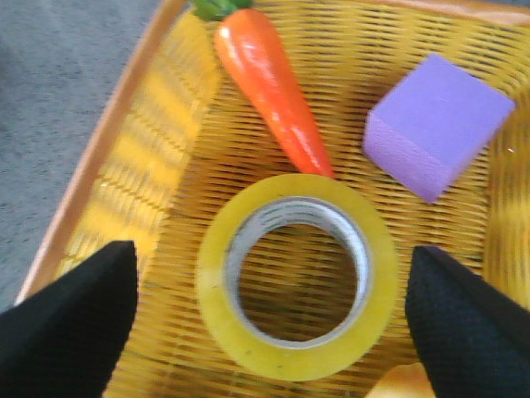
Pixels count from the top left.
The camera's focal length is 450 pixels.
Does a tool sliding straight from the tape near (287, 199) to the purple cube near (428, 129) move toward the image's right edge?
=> yes
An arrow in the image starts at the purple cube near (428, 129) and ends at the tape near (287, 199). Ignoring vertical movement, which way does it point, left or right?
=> left
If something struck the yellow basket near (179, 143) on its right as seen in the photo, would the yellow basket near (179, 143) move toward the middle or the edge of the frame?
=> the edge
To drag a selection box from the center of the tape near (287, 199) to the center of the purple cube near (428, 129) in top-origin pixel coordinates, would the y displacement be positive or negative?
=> negative
